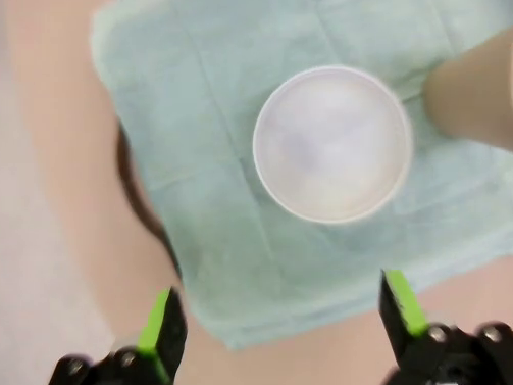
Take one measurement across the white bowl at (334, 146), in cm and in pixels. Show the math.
Real span ≈ 13.4 cm
Edge pixels: (332, 65), (332, 223)
Span in pixels = 223 - 65 = 158 px
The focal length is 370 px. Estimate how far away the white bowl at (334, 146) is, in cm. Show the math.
Depth = focal length * real span / span in pixels = 370 * 13.4 / 158 = 31.4 cm
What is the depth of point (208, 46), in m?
0.313
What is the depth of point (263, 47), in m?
0.314
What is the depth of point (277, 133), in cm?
31.2
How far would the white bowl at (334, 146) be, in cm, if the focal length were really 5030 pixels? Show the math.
Depth = focal length * real span / span in pixels = 5030 * 13.4 / 158 = 426.6 cm
